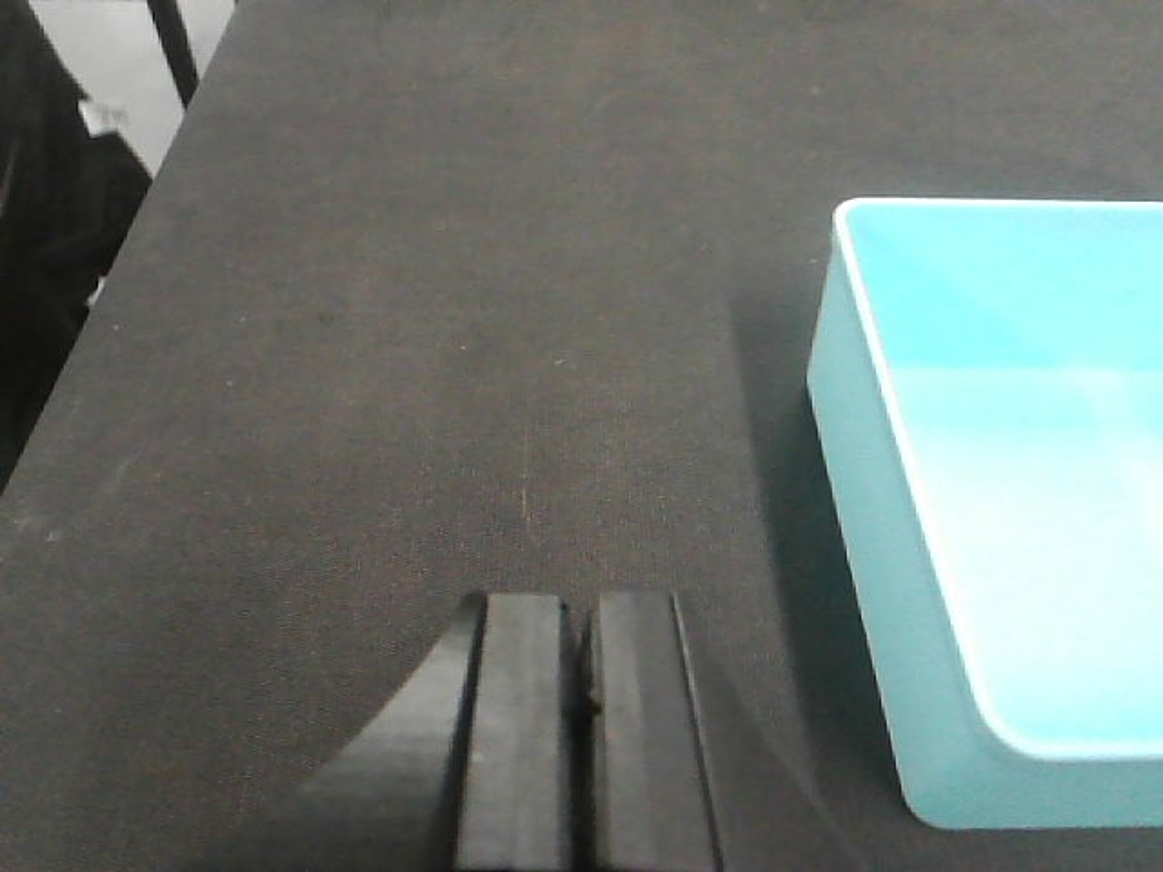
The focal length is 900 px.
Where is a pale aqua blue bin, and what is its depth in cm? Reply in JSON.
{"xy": [987, 371], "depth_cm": 45.6}
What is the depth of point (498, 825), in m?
0.076
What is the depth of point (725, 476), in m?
0.416
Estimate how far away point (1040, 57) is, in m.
0.660
